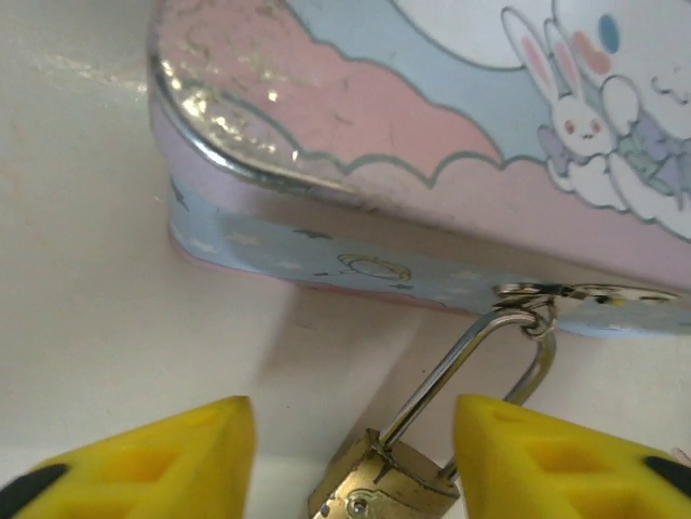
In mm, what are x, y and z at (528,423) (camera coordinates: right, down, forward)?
(32, 30, 75)

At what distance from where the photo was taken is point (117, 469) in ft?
0.220

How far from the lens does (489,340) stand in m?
0.146

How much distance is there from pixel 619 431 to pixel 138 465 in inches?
6.73

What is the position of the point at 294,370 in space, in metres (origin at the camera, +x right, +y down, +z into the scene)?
(-0.015, 0.031, 0.118)

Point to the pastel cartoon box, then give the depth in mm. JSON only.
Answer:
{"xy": [432, 119], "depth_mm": 56}

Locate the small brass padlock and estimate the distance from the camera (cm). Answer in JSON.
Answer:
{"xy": [394, 490], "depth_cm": 10.4}

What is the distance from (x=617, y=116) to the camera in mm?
71

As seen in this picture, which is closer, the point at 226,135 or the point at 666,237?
the point at 226,135

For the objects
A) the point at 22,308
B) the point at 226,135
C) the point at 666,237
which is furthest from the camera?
the point at 22,308

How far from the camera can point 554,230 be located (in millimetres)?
63

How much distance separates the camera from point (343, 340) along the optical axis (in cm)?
12.5

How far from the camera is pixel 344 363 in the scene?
124 millimetres

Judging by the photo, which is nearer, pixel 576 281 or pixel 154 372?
pixel 576 281

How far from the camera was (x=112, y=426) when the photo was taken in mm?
99

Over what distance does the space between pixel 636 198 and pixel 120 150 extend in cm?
11.7

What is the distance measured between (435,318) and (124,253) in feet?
0.308

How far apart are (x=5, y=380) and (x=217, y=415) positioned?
5.2 centimetres

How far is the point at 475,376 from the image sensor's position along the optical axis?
5.56 inches
